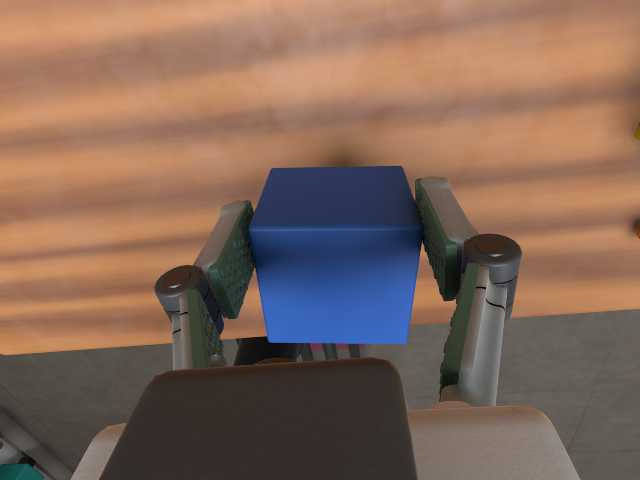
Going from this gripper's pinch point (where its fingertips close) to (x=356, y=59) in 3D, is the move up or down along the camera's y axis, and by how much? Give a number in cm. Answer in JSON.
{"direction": "up", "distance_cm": 10.1}

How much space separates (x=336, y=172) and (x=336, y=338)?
83mm

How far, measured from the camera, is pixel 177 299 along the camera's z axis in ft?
0.379

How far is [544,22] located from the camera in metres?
0.204

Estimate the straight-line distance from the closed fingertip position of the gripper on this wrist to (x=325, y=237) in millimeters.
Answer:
14

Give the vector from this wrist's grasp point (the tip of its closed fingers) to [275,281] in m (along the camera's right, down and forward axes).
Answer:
(-0.026, 0.025, 0.003)

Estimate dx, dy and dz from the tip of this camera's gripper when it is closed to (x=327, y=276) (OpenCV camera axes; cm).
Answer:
(-0.3, 2.3, 0.0)

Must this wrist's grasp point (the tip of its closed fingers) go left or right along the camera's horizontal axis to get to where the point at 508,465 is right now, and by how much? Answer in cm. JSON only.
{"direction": "right", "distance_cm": 1.9}

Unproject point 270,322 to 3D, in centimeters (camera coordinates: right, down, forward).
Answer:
(-2.4, 4.0, 17.6)

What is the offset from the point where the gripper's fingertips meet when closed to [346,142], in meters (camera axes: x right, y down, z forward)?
(0.012, -0.059, 0.090)

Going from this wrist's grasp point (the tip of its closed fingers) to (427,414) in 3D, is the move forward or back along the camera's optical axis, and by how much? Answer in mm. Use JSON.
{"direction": "back", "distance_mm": 101}

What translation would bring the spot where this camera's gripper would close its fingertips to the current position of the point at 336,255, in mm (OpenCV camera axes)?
(1, 13, -7)

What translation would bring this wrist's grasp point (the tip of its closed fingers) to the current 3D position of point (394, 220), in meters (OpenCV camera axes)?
(0.024, -0.001, -0.012)

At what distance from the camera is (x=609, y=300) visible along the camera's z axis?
31.6cm

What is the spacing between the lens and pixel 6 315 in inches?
14.36

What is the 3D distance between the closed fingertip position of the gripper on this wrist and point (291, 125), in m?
0.113

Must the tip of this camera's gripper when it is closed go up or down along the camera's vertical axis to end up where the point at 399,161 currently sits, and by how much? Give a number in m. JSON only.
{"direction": "up", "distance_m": 0.047}

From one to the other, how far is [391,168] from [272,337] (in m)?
0.104

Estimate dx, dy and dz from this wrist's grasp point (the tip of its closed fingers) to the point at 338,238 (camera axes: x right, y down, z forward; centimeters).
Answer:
(0.1, 0.6, -1.2)

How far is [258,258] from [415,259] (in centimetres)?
6.5
